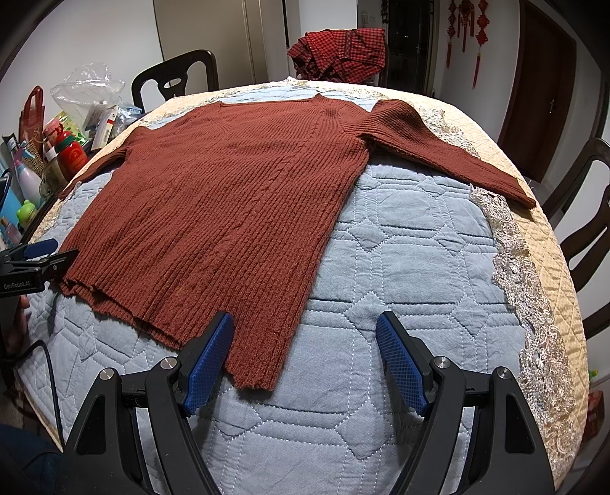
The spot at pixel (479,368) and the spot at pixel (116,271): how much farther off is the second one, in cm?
4.1 cm.

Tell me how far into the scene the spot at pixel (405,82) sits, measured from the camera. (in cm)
250.2 cm.

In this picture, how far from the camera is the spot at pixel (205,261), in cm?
13.6 cm.

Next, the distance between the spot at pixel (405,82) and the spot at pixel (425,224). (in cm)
372.0 cm.

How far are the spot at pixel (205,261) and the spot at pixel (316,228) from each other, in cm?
7.3 cm.

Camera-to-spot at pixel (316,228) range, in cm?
14.8 cm.

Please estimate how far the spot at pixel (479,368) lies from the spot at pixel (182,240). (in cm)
20.4 cm.

